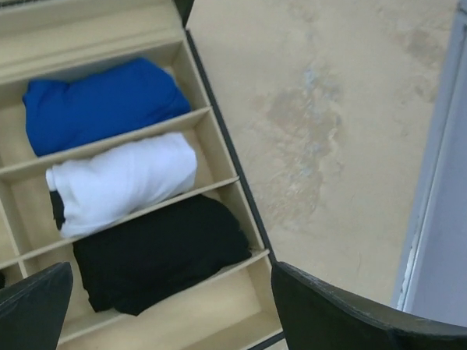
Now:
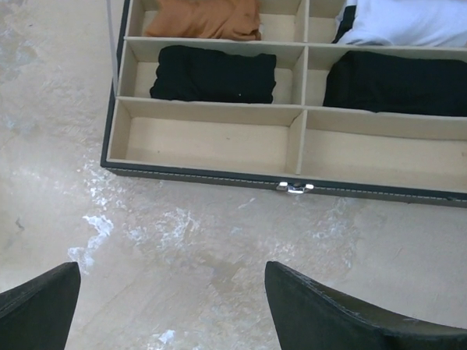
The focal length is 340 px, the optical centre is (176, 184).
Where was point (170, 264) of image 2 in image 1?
hidden
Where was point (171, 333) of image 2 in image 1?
hidden
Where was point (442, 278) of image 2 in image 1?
[381, 222]
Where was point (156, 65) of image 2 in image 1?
out of view
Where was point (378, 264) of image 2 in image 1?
[336, 207]
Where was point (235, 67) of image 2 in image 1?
out of view
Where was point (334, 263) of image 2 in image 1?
[302, 204]
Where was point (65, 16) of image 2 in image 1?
out of view
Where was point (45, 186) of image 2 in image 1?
out of view
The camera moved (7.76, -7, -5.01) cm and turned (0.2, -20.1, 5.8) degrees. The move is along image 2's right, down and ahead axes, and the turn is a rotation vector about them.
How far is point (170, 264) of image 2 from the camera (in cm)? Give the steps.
Same point in image 1: hidden, so can't triangulate
Depth by eye: about 33.0 cm
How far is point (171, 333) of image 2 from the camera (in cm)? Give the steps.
Same point in image 1: hidden, so can't triangulate
Depth by eye: about 32.1 cm
